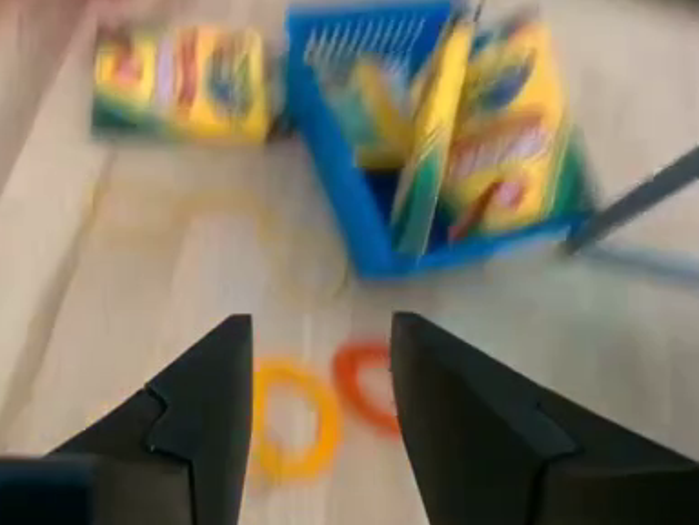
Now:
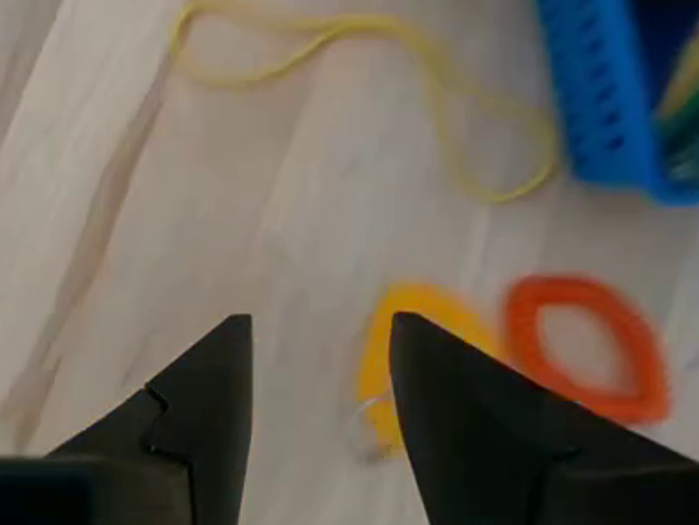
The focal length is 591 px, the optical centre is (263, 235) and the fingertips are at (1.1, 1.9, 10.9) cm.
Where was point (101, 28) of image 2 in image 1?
[32, 212]
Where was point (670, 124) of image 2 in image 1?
[394, 227]
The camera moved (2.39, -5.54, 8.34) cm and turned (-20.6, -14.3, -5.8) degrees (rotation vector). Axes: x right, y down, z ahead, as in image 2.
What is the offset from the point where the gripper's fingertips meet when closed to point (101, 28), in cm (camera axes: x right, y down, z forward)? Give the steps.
Match in image 1: (32, 212)
Lens distortion: small
With the camera's turn undone = (32, 212) rotated by (20.6, 14.3, 5.8) degrees = (193, -23)
Shift in x = 193 − 101 = 92 px
Pixels from centre = 193 − 263 = -70 px
Depth = (focal length × move right − pixels from centre × move ahead) ÷ shift = (591 × 2.39 − (-70) × 8.34) ÷ 92 = (1412.49 − (-583.8)) ÷ 92 = 1996.29 ÷ 92 = 21.7 cm
Right of the camera = (x − centre x) × depth ÷ focal length = (101 − 263) × 21.7 ÷ 591 = -5.9 cm
Down from the camera = (y − centre y) × depth ÷ focal length = (28 − 235) × 21.7 ÷ 591 = -7.6 cm
Offset = (right, down, depth) − fingertips = (-5.9, -7.6, 21.7) − (1.1, 1.9, 10.9) = (-7.0, -9.5, 10.8) cm
Between the fingers? no
